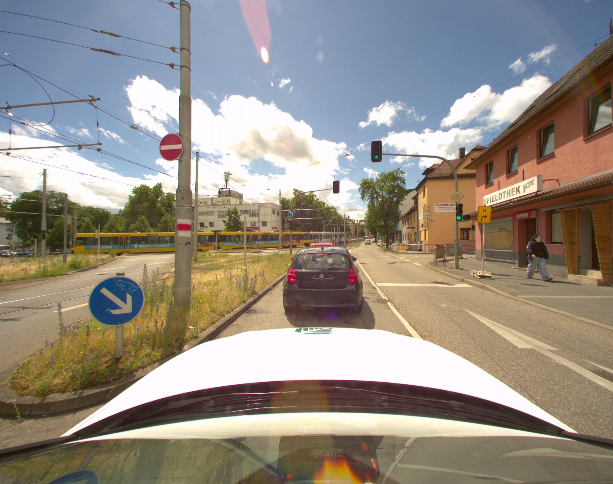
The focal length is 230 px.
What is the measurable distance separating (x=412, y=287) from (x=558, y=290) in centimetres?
376

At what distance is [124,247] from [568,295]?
44.6 metres

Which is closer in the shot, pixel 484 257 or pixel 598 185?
pixel 598 185

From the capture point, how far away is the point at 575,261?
26.5 ft

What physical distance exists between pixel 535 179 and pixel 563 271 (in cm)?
355

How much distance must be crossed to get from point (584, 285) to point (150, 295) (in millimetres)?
11230

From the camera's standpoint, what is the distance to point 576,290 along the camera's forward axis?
20.8 ft

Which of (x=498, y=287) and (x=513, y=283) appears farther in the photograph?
(x=513, y=283)

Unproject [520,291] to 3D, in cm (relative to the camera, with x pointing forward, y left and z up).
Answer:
(643, -588, -140)

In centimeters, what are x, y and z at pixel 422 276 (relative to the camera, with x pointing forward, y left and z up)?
(983, -480, -150)

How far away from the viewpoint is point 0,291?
25.1ft

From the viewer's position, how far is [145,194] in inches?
2728

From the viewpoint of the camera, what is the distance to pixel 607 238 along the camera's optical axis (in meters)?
6.95

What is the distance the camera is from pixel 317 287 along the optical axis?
4463 millimetres

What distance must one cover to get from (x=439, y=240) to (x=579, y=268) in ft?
62.0

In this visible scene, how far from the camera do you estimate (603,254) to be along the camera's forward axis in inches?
275

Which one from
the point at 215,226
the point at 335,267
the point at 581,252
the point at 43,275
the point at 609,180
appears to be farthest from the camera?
the point at 215,226

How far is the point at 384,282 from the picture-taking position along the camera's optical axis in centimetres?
855

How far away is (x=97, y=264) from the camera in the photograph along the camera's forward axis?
15.4 m

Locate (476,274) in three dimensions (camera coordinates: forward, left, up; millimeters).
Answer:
(8573, -6187, -1252)

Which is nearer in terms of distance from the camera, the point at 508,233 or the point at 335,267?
the point at 335,267

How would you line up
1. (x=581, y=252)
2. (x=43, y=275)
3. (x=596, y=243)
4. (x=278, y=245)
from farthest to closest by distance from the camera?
(x=278, y=245) → (x=43, y=275) → (x=581, y=252) → (x=596, y=243)

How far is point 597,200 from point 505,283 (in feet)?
12.5
